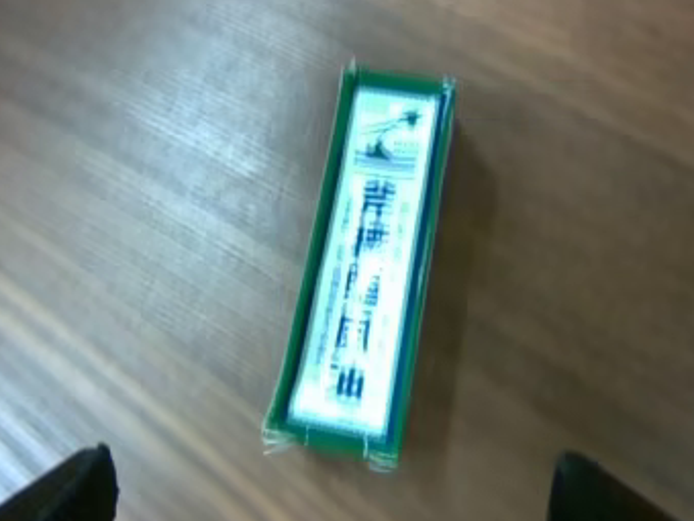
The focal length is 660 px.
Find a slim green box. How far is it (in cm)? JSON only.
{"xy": [339, 411], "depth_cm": 15.2}
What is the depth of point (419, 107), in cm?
16.6
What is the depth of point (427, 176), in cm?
16.2
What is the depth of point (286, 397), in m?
0.15
